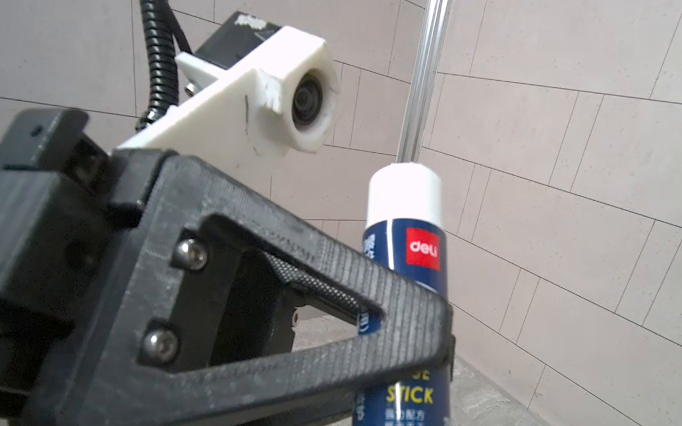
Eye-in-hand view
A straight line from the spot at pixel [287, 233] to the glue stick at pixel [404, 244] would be 3 cm long.
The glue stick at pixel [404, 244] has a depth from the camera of 11 cm.
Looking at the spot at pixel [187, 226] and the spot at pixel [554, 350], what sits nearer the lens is the spot at pixel [187, 226].
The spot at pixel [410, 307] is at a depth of 9 cm.
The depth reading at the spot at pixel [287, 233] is 10 cm.
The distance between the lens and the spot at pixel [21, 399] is 10 cm.
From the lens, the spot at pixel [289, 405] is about 9 cm away.
